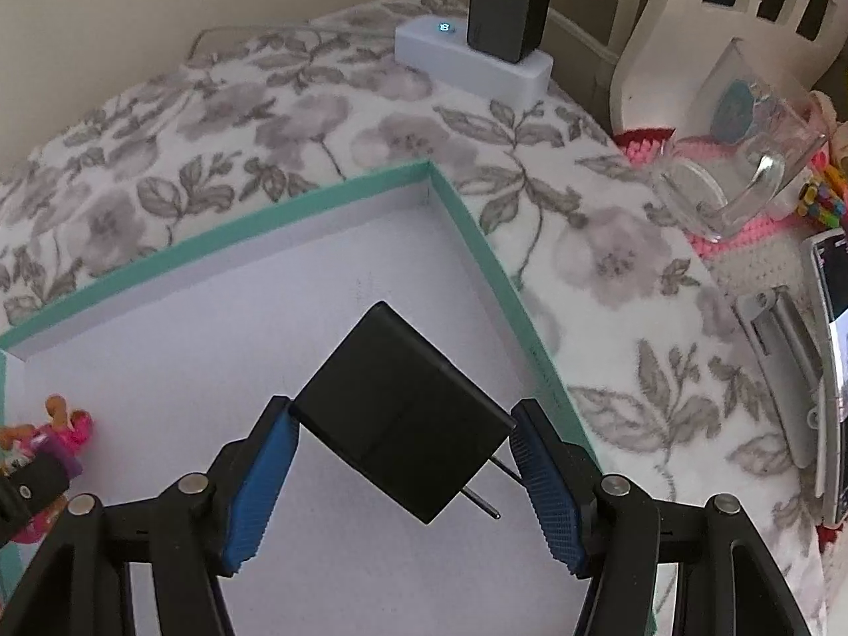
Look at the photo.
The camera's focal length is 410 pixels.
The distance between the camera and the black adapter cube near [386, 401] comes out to 103 mm.
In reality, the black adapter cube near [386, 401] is 49 mm wide.
